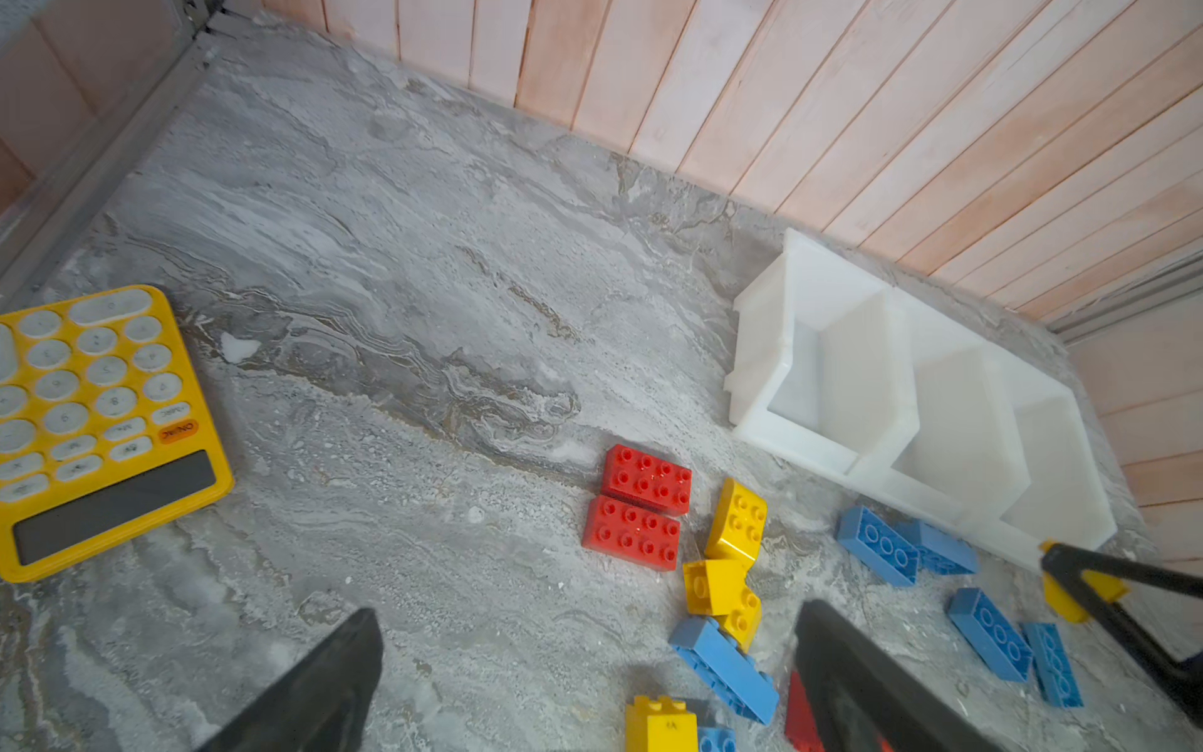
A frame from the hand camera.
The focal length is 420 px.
Comparing how far the yellow calculator at (110, 447) and the blue lego at (866, 536) are from the camera, the nearer is the yellow calculator.
A gripper closing on the red lego at (641, 479) needs an opening of about 34 mm.
The real-world length of the red lego at (641, 479) comes to approximately 66 mm.
The blue brick at (712, 653) lies at roughly 264 mm from the camera.
